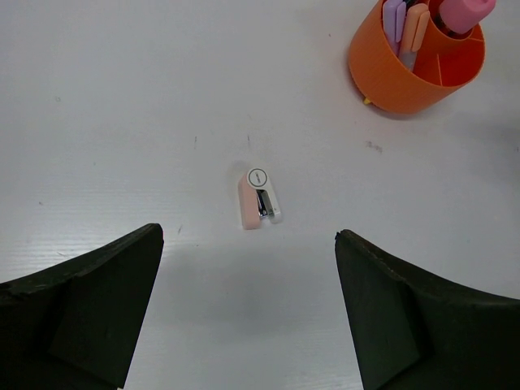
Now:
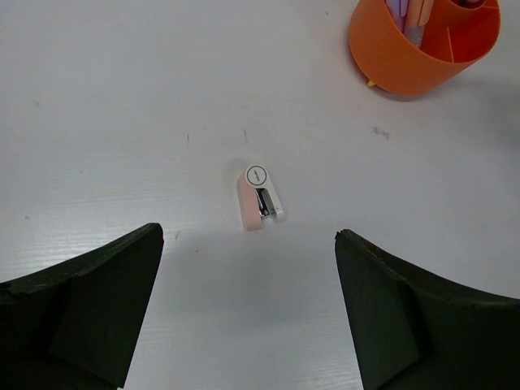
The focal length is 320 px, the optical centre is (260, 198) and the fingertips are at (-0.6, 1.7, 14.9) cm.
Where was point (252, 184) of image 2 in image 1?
[253, 185]
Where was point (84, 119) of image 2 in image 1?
[97, 117]
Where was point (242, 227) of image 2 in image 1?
[241, 226]
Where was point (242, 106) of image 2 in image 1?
[247, 113]
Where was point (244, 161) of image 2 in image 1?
[246, 164]
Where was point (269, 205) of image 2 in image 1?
[267, 206]
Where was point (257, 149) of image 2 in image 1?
[260, 154]
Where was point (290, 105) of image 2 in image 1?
[292, 115]
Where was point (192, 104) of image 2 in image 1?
[200, 109]
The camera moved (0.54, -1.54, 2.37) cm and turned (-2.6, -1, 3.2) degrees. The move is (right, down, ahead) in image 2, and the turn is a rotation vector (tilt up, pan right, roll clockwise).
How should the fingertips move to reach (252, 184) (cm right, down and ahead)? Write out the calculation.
Match in image 1: (253, 185)
Lens distortion: small
With the camera's turn undone = (253, 185) rotated by (2.6, 1, -3.2) degrees = (257, 171)
Shift in y = 171 - 184 = -13 px
Pixels from centre = 171 - 198 = -27 px
Depth = (focal length · move down - pixels from centre · move ahead) / shift = (320 · (-1.54) - (-27) · 2.37) / (-13) = (-492.8 - (-63.99)) / (-13) = -428.81 / (-13) = 33.0 cm
Right of the camera = (x - centre x) · depth / focal length = (252 - 260) · 33.0 / 320 = -0.8 cm
Down from the camera = (y - centre y) · depth / focal length = (184 - 198) · 33.0 / 320 = -1.4 cm
From the fingertips = (right, down, depth) - fingertips = (-0.8, -1.4, 33.0) - (-0.6, 1.7, 14.9) = (-0.2, -3.1, 18.1) cm
Would closing now pinch that exact spot? no
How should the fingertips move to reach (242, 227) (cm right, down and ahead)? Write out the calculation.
Match in image 1: (241, 226)
Lens distortion: small
With the camera's turn undone = (241, 226) rotated by (2.6, 1, -3.2) degrees = (248, 212)
Shift in y = 212 - 227 = -15 px
Pixels from centre = 212 - 198 = 14 px
Depth = (focal length · move down - pixels from centre · move ahead) / shift = (320 · (-1.54) - 14 · 2.37) / (-15) = (-492.8 - 33.18) / (-15) = -525.98 / (-15) = 35.1 cm
Right of the camera = (x - centre x) · depth / focal length = (242 - 260) · 35.1 / 320 = -2.0 cm
Down from the camera = (y - centre y) · depth / focal length = (227 - 198) · 35.1 / 320 = 3.2 cm
From the fingertips = (right, down, depth) - fingertips = (-2.0, 3.2, 35.1) - (-0.6, 1.7, 14.9) = (-1.4, 1.5, 20.2) cm
Would closing now pinch that exact spot? no
